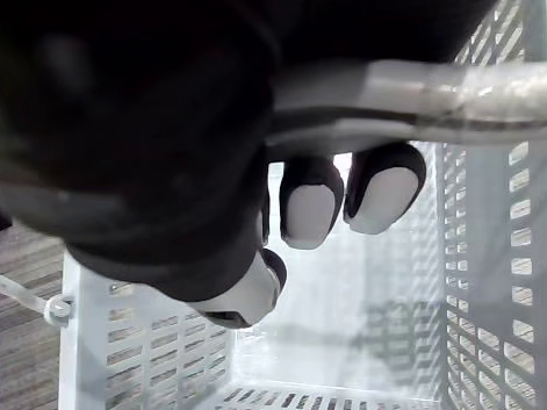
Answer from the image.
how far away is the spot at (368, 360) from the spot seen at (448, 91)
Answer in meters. 0.327
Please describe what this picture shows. A black robotic hand with pale fingertip pads is positioned over a white plastic basket with slotted sides, with a wood-patterned surface visible at the left.
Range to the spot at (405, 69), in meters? 0.064
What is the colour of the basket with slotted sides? White or light grey
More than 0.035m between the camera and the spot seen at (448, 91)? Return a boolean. True
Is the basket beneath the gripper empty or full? The visible part of the basket appears to be empty.
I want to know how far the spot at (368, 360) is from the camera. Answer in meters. 0.335
